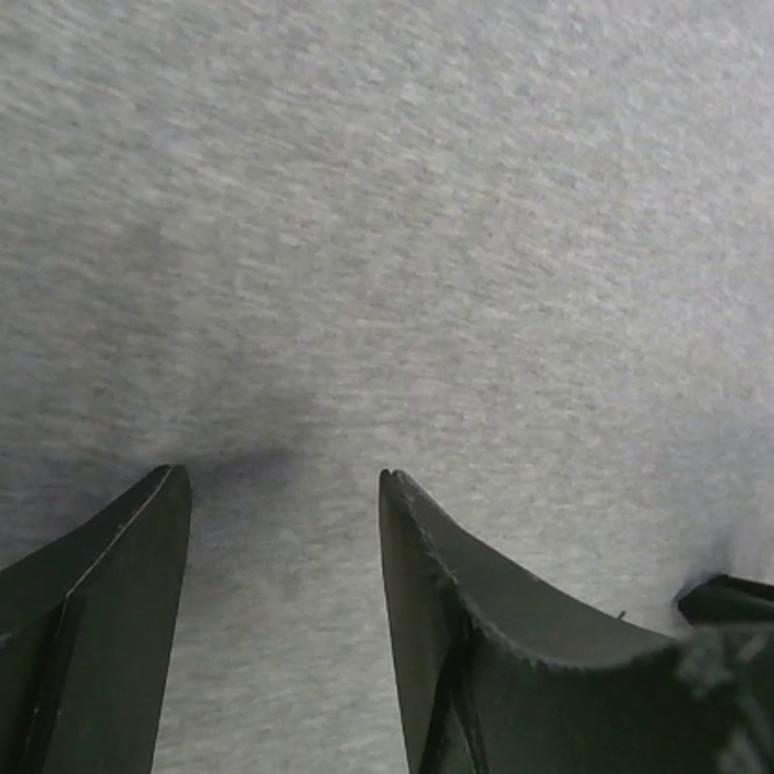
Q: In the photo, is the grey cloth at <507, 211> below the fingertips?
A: No.
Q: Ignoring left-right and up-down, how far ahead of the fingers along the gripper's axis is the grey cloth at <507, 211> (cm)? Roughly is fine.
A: Approx. 7 centimetres.
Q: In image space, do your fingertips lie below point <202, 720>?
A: No.
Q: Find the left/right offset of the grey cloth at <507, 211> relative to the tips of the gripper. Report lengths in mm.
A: Right: 57 millimetres.
